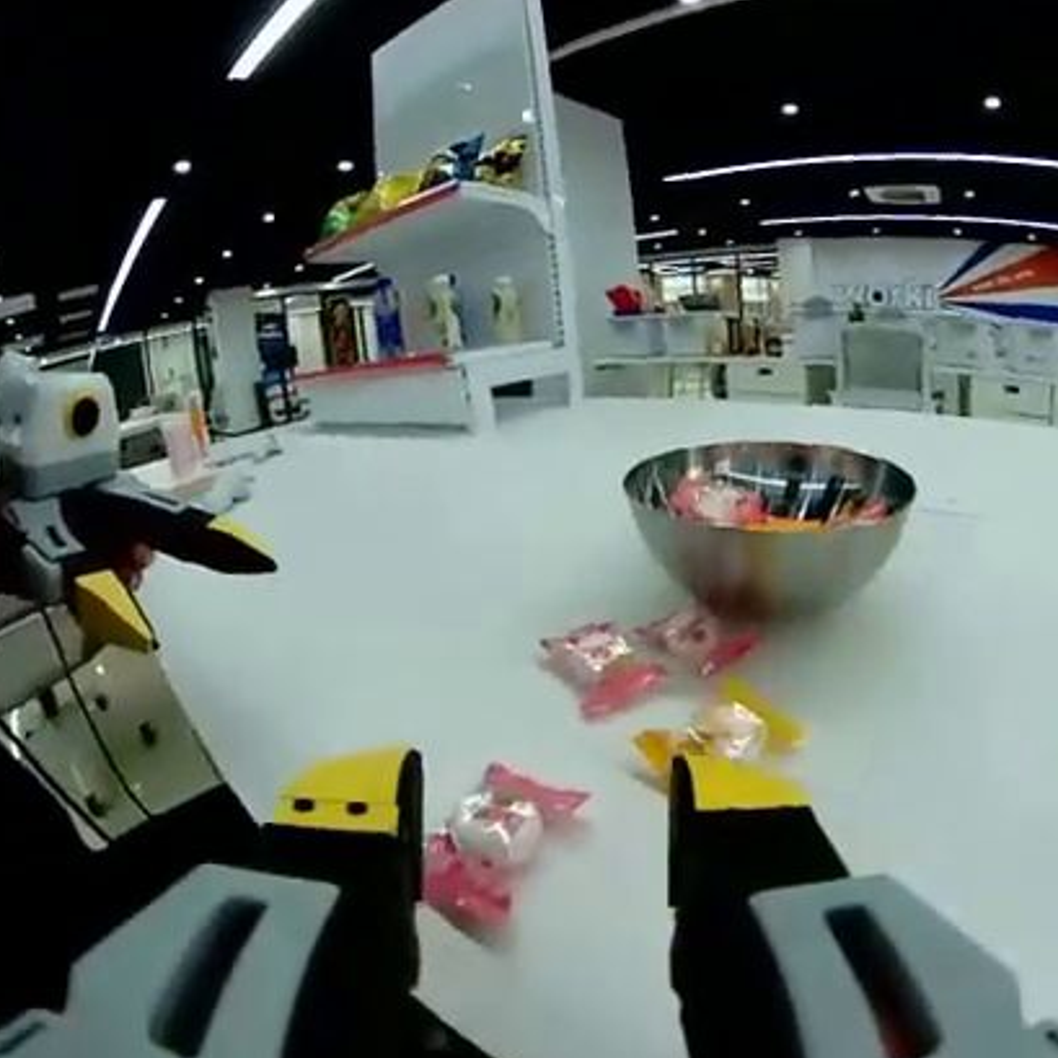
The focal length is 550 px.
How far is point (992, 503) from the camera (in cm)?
45.5
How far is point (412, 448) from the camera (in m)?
1.028
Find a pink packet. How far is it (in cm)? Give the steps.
Position in the image: (593, 658)
Opposite edges: (570, 683), (630, 642)
Span in the image = √((630 − 570)² + (683 − 642)²) = 73 px
True span ≈ 4.1 cm
Distance = focal length × true span ÷ span in the image = 550 × 4.1 ÷ 73 = 30.9 cm
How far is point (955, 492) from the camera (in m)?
0.501
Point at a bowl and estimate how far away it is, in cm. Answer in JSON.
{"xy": [818, 510], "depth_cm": 35.9}
